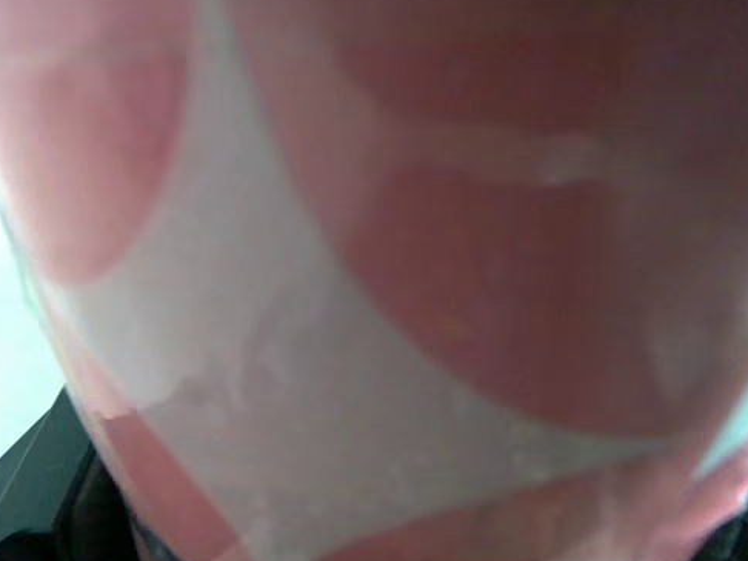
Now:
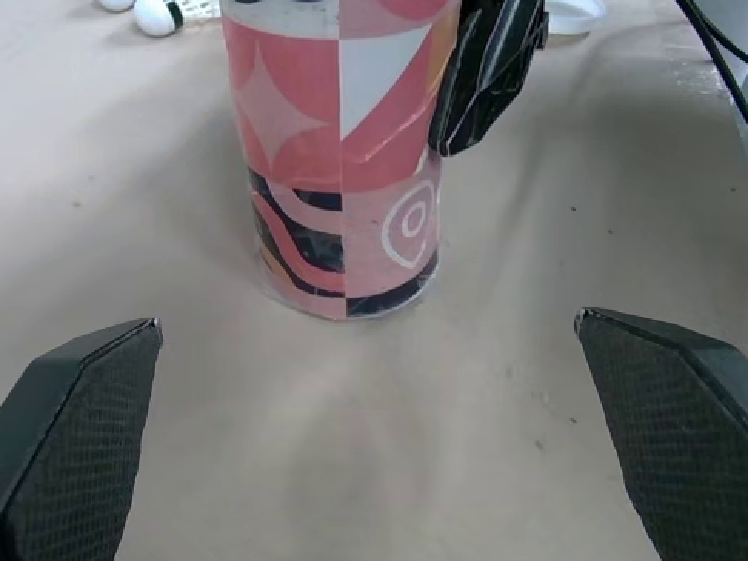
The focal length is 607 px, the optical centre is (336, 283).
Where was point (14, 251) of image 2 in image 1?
out of view
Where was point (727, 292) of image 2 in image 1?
out of view
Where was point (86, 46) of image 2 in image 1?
out of view
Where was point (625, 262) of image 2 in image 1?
out of view
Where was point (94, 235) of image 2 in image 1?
out of view
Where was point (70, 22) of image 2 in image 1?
out of view
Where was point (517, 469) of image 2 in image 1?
out of view
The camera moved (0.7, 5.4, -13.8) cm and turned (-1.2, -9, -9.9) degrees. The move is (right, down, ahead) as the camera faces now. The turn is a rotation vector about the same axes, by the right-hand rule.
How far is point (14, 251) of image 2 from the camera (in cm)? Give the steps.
Match in image 1: out of view, so can't triangulate
Depth by eye ≈ 21.7 cm
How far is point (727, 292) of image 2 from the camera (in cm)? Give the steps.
Match in image 1: out of view, so can't triangulate
Depth by eye ≈ 21.7 cm
